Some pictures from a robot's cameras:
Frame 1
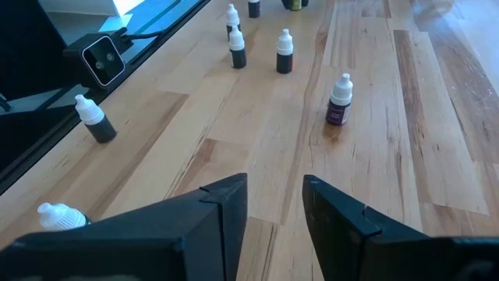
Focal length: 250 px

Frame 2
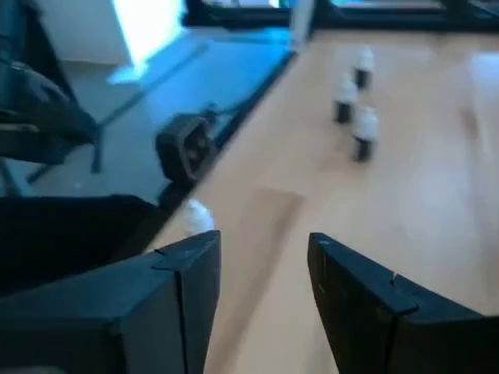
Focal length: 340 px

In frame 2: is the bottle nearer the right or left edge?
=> right
